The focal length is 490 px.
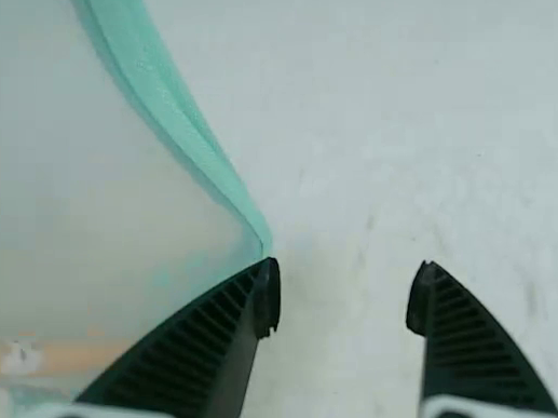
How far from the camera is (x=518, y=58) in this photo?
0.835 feet

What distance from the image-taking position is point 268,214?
249mm

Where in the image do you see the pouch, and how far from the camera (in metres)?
(69, 210), 0.271 metres

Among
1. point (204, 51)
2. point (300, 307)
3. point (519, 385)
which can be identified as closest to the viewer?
point (519, 385)

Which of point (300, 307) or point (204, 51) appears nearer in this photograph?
point (300, 307)

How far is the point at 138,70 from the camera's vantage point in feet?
1.018

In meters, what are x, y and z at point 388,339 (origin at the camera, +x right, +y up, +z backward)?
(0.046, -0.056, -0.207)

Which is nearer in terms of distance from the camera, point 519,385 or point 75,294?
point 519,385

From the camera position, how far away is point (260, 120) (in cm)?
27.8

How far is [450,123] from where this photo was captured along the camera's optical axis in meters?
0.247

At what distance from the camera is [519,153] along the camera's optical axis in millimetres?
230

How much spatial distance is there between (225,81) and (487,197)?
0.167 metres

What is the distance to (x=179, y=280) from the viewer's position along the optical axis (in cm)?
23.6

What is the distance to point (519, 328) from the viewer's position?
0.196 meters

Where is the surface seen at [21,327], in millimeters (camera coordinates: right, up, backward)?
(-125, -57, -245)

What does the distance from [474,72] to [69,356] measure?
247mm

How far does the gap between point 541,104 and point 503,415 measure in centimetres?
20.7

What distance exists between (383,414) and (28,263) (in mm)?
192
